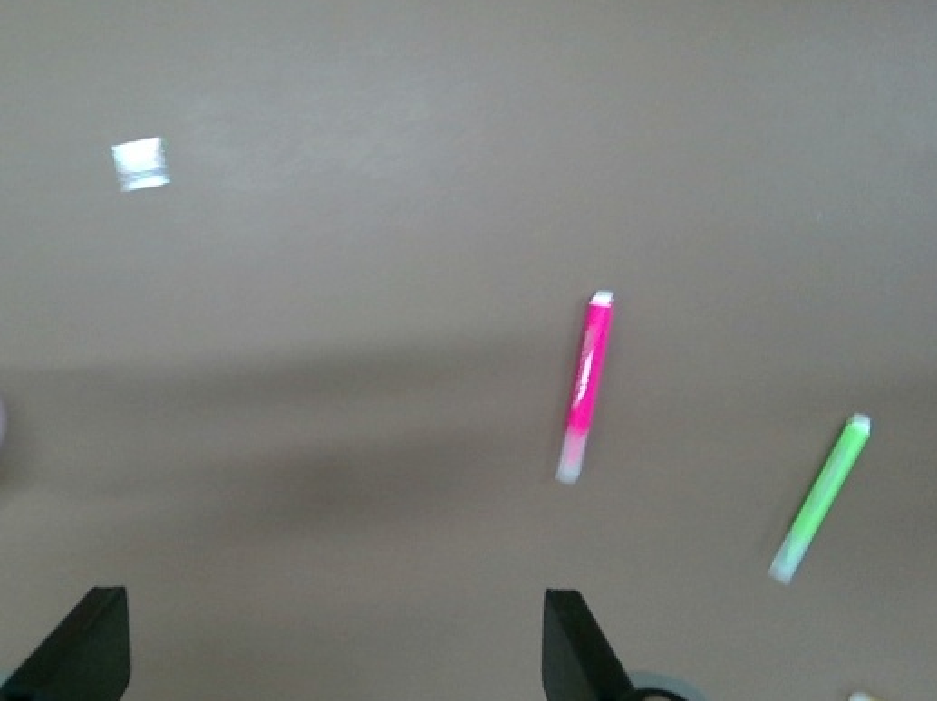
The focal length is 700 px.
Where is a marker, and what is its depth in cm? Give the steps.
Position in the image: (580, 413)
Edge pixels: (568, 483), (603, 291)
Span in pixels = √((603 - 568)² + (483 - 291)²) = 195 px
Real span ≈ 13.9 cm
Depth = focal length × real span / span in pixels = 700 × 13.9 / 195 = 49.9 cm
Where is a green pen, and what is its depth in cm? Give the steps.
Position in the image: (854, 435)
Edge pixels: (776, 579), (865, 415)
Span in pixels = √((865 - 776)² + (579 - 415)²) = 187 px
Real span ≈ 14.0 cm
Depth = focal length × real span / span in pixels = 700 × 14.0 / 187 = 52.4 cm
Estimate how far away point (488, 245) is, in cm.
47.2
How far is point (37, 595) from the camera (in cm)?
48.1
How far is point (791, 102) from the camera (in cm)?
47.5
